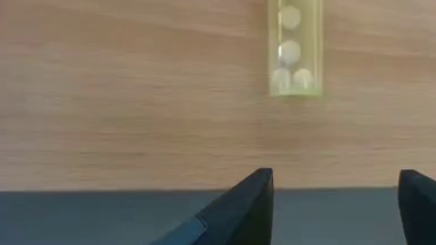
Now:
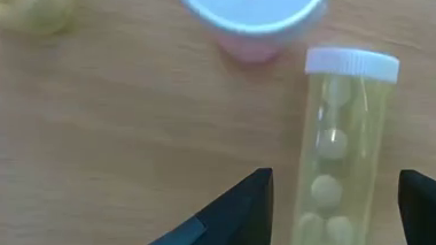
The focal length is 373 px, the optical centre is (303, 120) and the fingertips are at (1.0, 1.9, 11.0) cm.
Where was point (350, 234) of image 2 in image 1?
[311, 79]
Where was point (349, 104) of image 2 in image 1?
out of view
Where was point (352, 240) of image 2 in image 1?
[312, 85]
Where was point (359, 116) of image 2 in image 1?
out of view
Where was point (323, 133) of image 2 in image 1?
[283, 9]
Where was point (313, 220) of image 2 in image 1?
[283, 72]
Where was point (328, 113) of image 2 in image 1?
out of view
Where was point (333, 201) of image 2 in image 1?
[295, 58]
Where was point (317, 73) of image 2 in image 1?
out of view
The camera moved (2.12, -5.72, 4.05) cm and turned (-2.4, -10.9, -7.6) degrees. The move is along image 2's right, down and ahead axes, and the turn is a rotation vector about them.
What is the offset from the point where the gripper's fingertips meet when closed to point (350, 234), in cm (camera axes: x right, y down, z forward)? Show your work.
Same point in image 1: (311, 79)
Lens distortion: small
Without the rotation = (311, 79) rotated by (2.4, 10.9, 7.6) degrees = (390, 68)
Parallax in y = 68 - 234 = -166 px
Pixels from centre = 68 - 120 = -52 px
Depth = (focal length · move down - pixels from centre · move ahead) / parallax = (373 · (-5.72) - (-52) · 4.05) / (-166) = (-2133.56 - (-210.6)) / (-166) = -1922.96 / (-166) = 11.6 cm
Right of the camera = (x - centre x) · depth / focal length = (350 - 303) · 11.6 / 373 = 1.5 cm
Down from the camera = (y - centre y) · depth / focal length = (234 - 120) · 11.6 / 373 = 3.5 cm
Offset = (right, down, depth) - fingertips = (1.5, 3.5, 11.6) - (1.0, 1.9, 11.0) = (0.5, 1.6, 0.6) cm
Would closing now pinch that exact spot? maybe
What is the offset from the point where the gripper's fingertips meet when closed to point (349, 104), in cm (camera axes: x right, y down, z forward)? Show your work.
Same point in image 1: out of view, so can't triangulate
Depth by eye ≈ 11.1 cm
Right of the camera = (x - centre x) · depth / focal length = (349 - 303) · 11.1 / 373 = 1.4 cm
Down from the camera = (y - centre y) · depth / focal length = (104 - 120) · 11.1 / 373 = -0.5 cm
Offset = (right, down, depth) - fingertips = (1.4, -0.5, 11.1) - (1.0, 1.9, 11.0) = (0.4, -2.4, 0.1) cm
Would closing now pinch that exact spot? no
